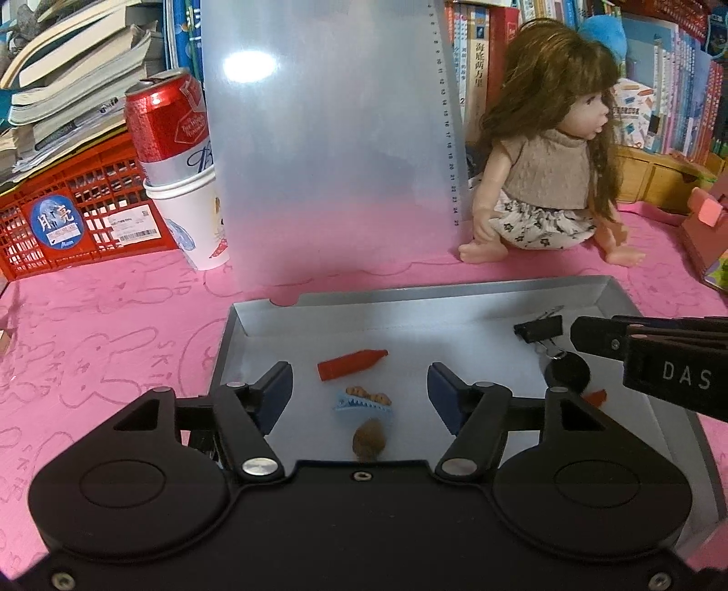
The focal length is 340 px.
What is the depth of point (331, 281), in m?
0.292
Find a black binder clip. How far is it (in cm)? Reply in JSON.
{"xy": [538, 328], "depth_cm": 21.8}
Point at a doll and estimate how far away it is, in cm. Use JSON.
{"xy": [542, 168], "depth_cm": 28.2}
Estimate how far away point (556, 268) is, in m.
0.291
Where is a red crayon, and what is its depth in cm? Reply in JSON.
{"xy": [351, 365], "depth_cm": 21.3}
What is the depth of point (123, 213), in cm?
30.2
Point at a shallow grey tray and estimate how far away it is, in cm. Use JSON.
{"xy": [410, 296], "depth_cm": 23.0}
